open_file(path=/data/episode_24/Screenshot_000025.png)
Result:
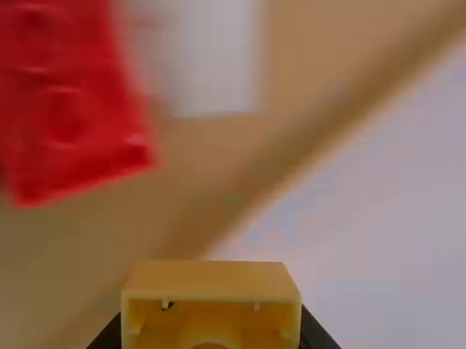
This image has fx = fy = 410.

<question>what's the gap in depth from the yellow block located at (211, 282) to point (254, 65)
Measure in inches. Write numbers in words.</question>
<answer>one inch</answer>
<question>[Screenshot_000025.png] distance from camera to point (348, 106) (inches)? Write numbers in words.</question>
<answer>five inches</answer>
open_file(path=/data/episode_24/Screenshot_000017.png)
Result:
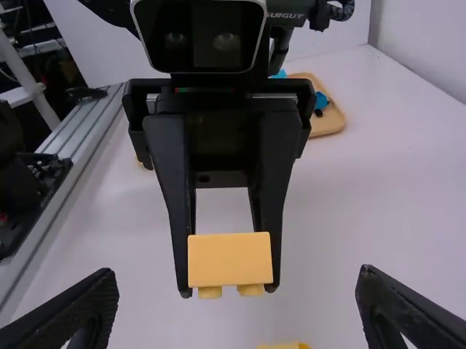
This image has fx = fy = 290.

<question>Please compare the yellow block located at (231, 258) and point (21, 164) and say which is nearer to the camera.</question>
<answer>the yellow block located at (231, 258)</answer>
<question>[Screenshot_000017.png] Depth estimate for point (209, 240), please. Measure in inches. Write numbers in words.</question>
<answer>four inches</answer>
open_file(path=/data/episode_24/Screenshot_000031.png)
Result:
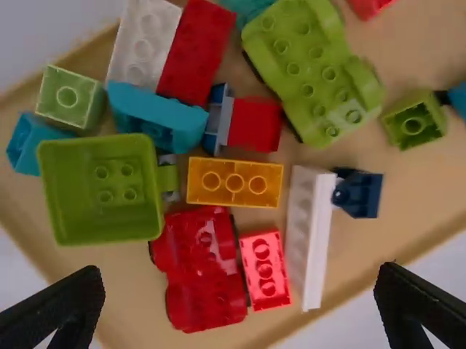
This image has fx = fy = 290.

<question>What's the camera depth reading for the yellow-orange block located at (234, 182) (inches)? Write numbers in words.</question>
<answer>eight inches</answer>
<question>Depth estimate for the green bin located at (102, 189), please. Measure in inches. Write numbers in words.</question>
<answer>seven inches</answer>
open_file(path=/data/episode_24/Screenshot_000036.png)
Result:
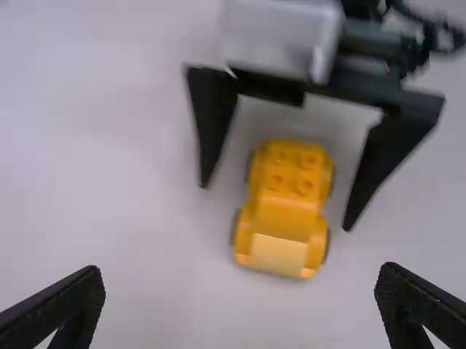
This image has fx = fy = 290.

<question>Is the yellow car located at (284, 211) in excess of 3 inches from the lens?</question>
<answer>yes</answer>
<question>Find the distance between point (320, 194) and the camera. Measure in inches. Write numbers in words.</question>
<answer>seven inches</answer>
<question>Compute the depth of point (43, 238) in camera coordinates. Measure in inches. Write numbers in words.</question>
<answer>eight inches</answer>
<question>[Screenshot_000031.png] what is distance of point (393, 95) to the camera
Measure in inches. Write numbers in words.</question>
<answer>eight inches</answer>
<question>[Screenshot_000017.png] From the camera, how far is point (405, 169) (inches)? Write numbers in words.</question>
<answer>fifteen inches</answer>
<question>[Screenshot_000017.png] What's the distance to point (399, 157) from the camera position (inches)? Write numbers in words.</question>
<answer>sixteen inches</answer>
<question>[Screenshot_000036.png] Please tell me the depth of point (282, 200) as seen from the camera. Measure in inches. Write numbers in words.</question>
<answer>six inches</answer>
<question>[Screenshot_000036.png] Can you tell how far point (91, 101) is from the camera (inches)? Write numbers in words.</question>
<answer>ten inches</answer>
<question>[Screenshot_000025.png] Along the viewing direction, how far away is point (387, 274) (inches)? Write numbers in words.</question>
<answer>six inches</answer>
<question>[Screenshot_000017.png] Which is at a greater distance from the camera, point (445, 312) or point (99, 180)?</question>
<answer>point (99, 180)</answer>
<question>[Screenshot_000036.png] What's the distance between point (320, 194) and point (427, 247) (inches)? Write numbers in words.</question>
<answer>four inches</answer>
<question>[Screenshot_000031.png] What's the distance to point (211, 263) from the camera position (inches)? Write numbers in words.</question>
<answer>eight inches</answer>
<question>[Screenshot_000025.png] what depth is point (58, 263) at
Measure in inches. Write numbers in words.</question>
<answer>four inches</answer>
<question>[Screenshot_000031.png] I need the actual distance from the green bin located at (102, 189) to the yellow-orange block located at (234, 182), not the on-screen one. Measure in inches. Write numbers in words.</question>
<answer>three inches</answer>
